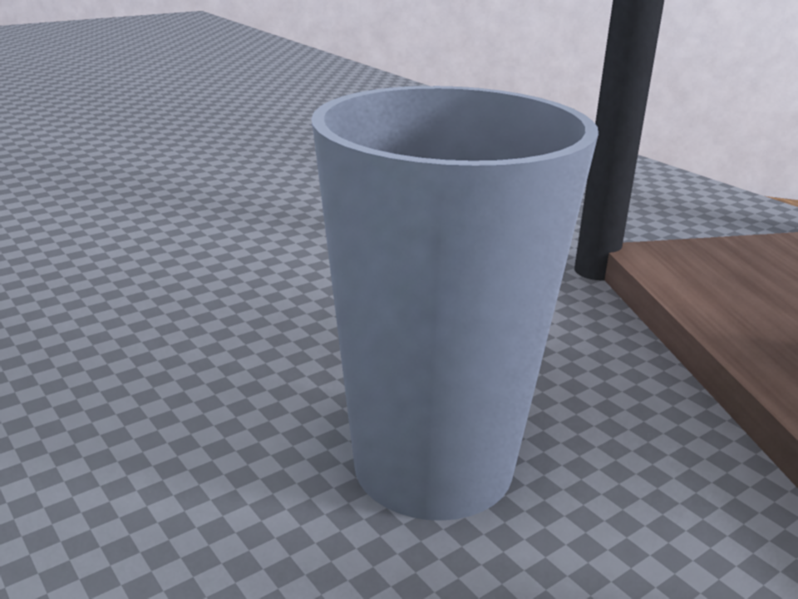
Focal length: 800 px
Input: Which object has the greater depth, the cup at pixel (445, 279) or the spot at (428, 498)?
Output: the spot at (428, 498)
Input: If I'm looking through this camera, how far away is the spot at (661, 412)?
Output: roughly 28.0 cm
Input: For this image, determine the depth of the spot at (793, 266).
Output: roughly 35.6 cm
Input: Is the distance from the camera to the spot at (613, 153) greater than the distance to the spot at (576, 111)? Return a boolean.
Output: true
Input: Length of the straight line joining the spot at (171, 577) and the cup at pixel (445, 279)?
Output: roughly 10.7 cm
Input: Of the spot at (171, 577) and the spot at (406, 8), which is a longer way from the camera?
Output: the spot at (406, 8)
